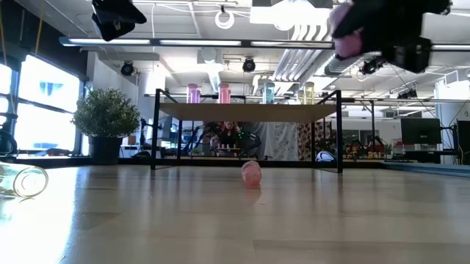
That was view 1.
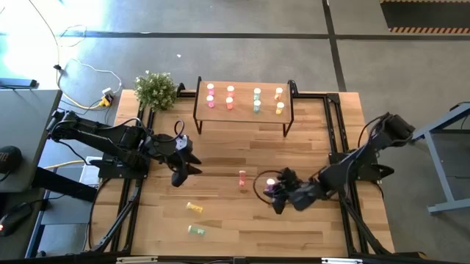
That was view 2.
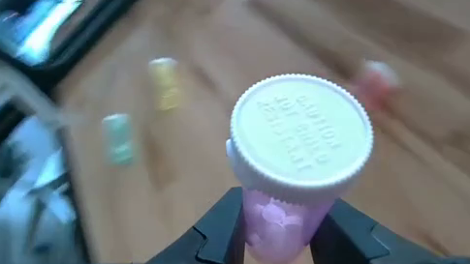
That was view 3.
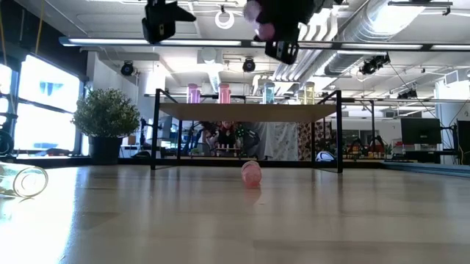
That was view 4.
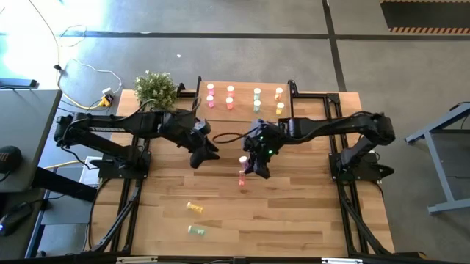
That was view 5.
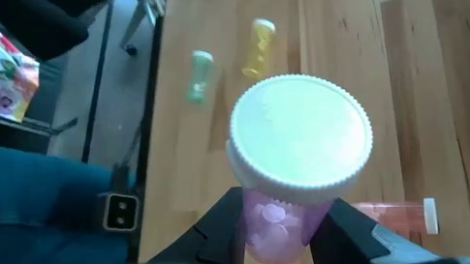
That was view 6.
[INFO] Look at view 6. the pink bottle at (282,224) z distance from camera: 8 centimetres.
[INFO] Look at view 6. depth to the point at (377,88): 29 centimetres.
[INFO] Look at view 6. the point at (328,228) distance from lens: 8 centimetres.
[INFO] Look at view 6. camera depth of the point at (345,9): 34 centimetres.
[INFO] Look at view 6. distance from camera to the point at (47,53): 158 centimetres.
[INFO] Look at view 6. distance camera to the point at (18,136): 213 centimetres.
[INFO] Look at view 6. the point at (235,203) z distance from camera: 9 centimetres.
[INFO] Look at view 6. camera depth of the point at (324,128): 6 centimetres.
